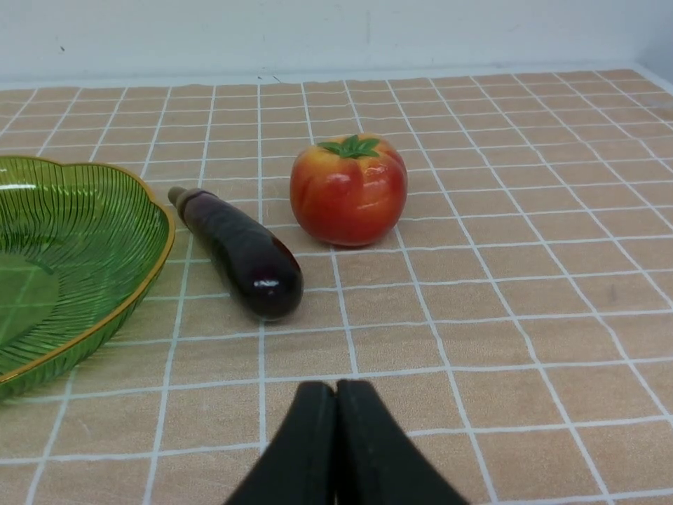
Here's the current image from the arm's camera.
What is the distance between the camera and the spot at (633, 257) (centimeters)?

Approximately 42.3cm

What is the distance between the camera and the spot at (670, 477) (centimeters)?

Approximately 27.6cm

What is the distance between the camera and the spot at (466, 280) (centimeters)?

Approximately 39.8cm

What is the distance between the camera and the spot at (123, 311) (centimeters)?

Approximately 30.6cm

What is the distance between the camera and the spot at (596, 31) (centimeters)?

Approximately 74.6cm

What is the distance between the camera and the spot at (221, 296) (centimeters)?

Approximately 38.1cm

